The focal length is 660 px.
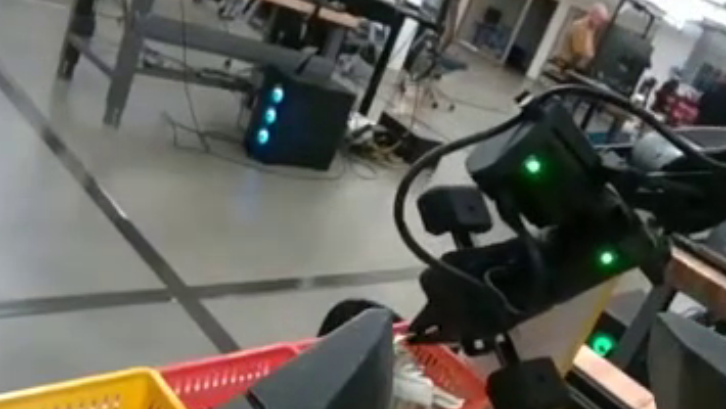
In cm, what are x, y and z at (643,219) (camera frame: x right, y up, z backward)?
(18.3, -1.0, -41.3)

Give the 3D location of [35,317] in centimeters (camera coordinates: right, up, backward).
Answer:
(-85.4, -30.3, -187.7)

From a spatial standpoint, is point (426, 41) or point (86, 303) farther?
point (426, 41)

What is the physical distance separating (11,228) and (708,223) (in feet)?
7.409

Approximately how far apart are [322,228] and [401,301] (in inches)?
23.46

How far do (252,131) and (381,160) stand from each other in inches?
41.85

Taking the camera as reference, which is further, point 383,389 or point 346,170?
point 346,170

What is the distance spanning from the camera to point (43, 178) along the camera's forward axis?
2.611 metres

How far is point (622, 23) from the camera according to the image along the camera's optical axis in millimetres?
4582

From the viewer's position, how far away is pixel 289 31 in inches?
151.87

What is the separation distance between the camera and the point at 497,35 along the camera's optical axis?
501.5 centimetres

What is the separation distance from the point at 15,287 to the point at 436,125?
3.208m

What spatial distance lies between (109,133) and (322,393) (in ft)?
10.996

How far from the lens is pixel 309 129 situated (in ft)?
11.940

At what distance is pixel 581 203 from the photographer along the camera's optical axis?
16.04 inches

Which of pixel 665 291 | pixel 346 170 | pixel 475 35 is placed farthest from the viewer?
pixel 475 35

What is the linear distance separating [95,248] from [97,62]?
60.02 inches

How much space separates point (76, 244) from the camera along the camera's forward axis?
7.480ft

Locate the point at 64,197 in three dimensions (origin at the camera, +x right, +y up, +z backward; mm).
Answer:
(-1047, 21, -2537)

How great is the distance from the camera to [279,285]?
98.23 inches

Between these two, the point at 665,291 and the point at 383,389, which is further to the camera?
the point at 665,291

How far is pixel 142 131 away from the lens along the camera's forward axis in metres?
3.387

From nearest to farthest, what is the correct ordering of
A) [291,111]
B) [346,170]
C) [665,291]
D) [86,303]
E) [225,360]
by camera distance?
[225,360] < [665,291] < [86,303] < [291,111] < [346,170]
